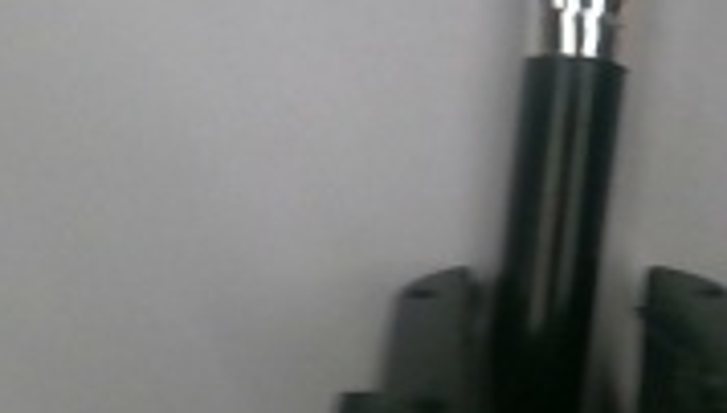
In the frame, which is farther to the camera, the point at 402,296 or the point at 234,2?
the point at 234,2

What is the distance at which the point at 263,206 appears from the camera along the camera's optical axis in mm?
110

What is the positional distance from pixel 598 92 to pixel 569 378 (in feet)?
0.091

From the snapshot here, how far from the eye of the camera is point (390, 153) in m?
0.109

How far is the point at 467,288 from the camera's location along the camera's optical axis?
3.39 inches

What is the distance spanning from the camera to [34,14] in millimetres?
114

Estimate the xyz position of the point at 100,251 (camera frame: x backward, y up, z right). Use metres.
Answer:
(-0.113, -0.006, -0.031)

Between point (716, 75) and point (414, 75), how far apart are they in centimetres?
3.6

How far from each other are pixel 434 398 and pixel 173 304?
51 millimetres

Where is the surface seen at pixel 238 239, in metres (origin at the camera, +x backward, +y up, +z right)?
(-0.111, -0.004, -0.015)

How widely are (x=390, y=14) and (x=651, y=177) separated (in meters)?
0.037

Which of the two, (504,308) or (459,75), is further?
(459,75)

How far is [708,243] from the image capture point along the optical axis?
104mm

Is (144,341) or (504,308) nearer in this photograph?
(504,308)

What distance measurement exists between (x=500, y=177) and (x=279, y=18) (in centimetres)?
3.3

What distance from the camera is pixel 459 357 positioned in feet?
0.246

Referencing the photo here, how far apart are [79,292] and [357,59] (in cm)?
4.4

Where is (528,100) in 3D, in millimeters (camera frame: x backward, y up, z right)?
(-89, 11, 17)

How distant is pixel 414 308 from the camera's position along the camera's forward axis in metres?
0.083

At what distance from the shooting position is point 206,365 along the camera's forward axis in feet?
0.364

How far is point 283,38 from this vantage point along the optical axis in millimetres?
111
